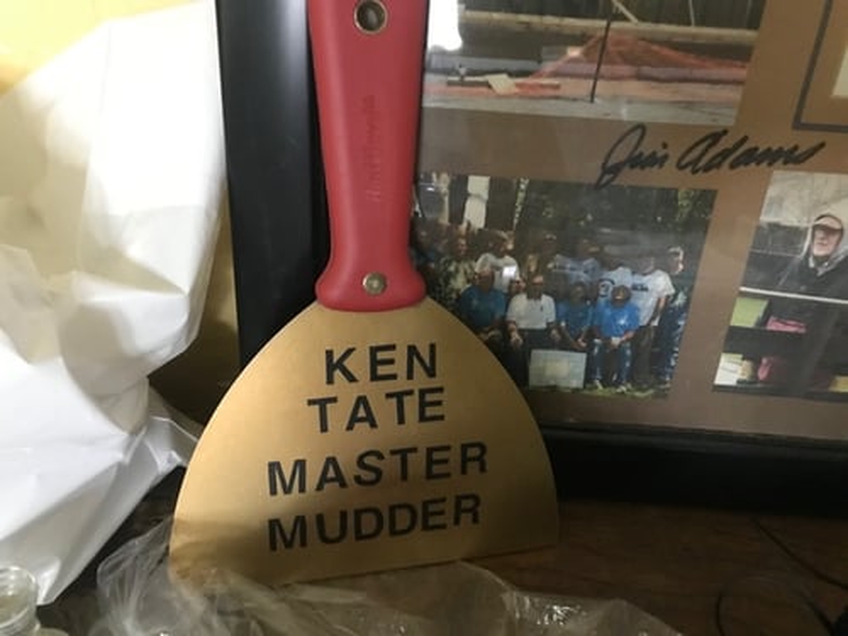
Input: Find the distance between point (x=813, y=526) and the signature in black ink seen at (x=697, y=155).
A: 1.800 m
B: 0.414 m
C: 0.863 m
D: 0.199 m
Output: D
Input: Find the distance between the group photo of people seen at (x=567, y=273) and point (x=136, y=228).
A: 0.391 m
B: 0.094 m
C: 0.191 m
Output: C
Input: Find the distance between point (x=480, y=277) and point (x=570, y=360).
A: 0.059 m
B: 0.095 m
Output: A
